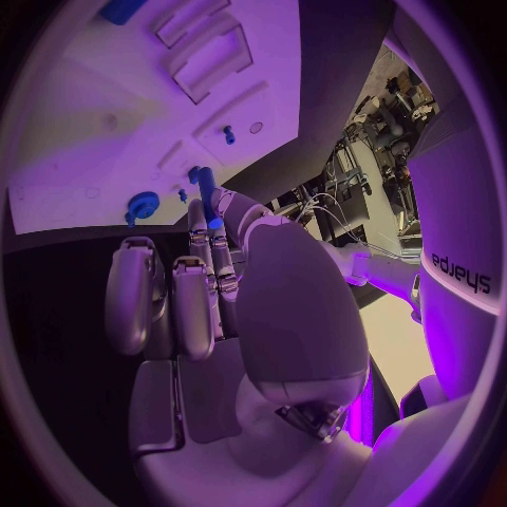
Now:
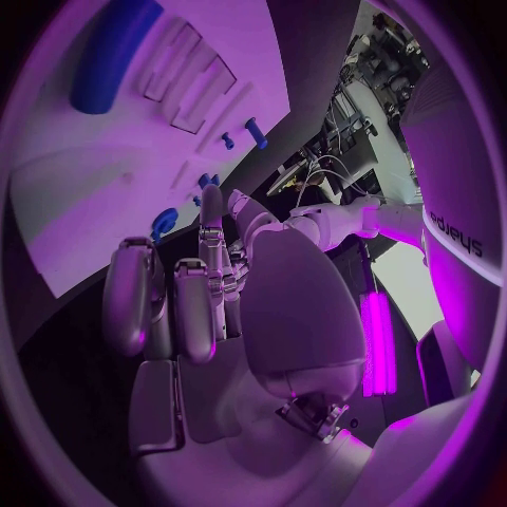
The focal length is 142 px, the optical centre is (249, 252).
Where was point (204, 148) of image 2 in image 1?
[202, 132]
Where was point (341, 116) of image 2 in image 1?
[341, 169]
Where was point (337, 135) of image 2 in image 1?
[334, 186]
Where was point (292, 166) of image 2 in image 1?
[286, 206]
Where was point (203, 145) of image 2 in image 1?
[202, 129]
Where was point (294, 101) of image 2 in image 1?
[303, 126]
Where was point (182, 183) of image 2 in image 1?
[170, 166]
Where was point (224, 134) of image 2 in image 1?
[226, 127]
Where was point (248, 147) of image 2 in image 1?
[249, 159]
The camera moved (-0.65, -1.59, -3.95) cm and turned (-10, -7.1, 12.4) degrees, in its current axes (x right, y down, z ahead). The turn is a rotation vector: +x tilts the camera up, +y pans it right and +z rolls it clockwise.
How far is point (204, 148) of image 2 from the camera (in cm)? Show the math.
Same point in image 1: (202, 132)
Lens distortion: too large to triangulate
Depth by eye ≈ 18.6 cm
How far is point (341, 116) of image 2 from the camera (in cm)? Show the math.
Same point in image 1: (341, 169)
Lens distortion: too large to triangulate
Depth by eye ≈ 110.7 cm
